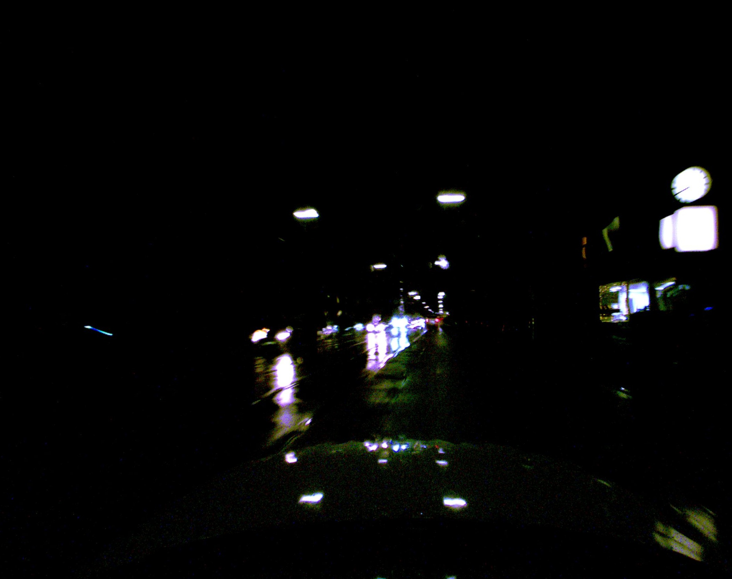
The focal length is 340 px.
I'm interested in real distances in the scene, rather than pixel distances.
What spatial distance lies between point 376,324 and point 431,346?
20047mm

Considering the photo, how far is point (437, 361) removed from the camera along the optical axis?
1192cm

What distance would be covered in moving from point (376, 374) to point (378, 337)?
95.5ft

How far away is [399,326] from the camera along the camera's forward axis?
181 feet

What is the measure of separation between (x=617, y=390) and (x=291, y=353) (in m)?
13.9

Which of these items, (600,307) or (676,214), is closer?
(676,214)

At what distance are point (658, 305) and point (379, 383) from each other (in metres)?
16.1

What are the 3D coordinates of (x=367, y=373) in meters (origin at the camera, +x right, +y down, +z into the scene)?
(0.05, 2.28, 9.10)

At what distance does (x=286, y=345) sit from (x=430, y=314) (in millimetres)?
40883

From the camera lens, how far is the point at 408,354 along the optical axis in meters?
13.9

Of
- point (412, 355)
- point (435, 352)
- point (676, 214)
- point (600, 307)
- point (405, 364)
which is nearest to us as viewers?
point (676, 214)

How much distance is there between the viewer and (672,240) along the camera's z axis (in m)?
8.10

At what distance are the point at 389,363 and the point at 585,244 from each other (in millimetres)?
21662

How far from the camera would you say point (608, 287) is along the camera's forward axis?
2090 cm

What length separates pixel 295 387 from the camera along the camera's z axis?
7.52 m

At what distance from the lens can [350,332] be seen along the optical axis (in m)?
38.9

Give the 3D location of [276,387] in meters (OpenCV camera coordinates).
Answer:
(-2.05, 2.24, 7.84)

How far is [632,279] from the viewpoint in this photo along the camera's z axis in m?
17.5

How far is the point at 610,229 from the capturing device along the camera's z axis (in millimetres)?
20581

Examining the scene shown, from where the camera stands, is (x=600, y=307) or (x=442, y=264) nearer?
(x=600, y=307)

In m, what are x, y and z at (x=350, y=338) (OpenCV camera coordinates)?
(-1.84, 5.98, 41.25)

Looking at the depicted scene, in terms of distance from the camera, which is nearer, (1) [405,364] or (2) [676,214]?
(2) [676,214]

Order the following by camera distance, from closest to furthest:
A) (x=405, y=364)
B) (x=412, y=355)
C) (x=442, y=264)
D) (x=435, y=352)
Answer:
(x=405, y=364) → (x=412, y=355) → (x=435, y=352) → (x=442, y=264)
